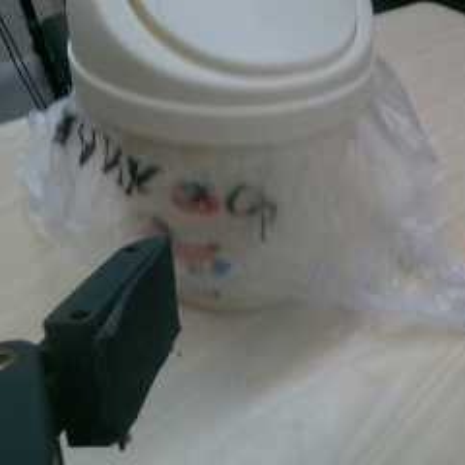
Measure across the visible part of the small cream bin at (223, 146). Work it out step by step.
True span: about 27.1 cm
Opposite edges: (32, 132), (436, 168)
Span in pixels = sqrt((436 - 32)^2 + (168 - 132)^2) = 406 px
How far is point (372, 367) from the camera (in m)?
0.231
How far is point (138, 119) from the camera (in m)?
0.152
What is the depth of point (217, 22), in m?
0.147
